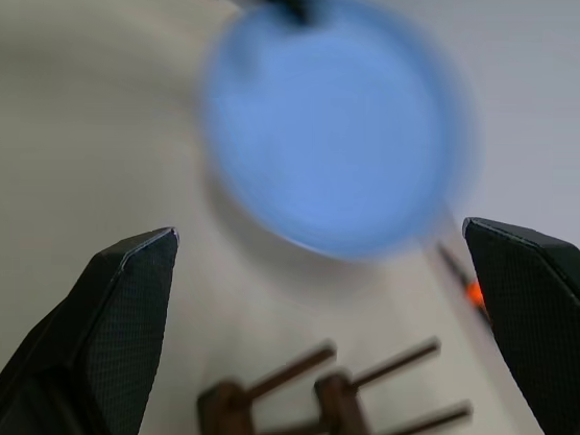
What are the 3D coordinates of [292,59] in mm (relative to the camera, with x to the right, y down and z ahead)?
(2, -116, 300)

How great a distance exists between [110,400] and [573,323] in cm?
7.4

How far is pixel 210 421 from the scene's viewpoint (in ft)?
0.709

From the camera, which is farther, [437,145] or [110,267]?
[437,145]

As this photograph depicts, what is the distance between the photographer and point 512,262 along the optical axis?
0.269ft

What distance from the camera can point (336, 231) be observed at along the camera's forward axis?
29.0 cm

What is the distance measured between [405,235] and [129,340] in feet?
0.811

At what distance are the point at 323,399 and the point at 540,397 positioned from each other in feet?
0.722

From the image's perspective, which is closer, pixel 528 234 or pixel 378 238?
pixel 528 234

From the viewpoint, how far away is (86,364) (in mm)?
58

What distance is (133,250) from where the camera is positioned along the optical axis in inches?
3.00

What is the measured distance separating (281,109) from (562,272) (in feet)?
0.819

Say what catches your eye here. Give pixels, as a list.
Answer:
- blue plate [332,120]

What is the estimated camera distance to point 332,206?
293mm

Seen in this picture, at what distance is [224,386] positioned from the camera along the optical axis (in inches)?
8.91

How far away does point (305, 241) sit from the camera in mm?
281

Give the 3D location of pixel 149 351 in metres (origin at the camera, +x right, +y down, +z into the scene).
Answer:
(-0.028, 0.026, 0.081)
